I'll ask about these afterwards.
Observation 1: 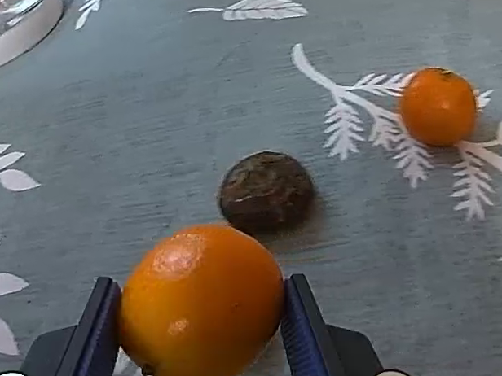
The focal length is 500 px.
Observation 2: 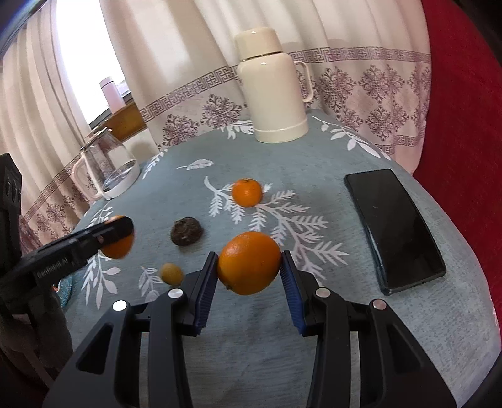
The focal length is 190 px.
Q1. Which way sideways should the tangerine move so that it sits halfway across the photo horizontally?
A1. Right

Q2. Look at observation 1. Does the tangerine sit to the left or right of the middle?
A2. Right

